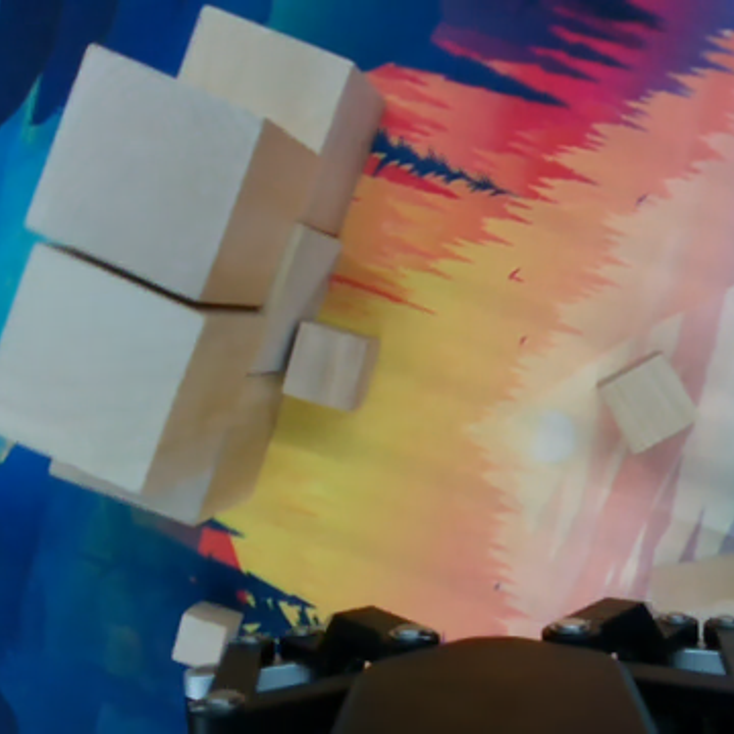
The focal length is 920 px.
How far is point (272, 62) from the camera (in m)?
0.335
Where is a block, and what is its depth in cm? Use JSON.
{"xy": [174, 184], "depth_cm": 27.9}
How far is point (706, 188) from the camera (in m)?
0.383
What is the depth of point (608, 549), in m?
0.397
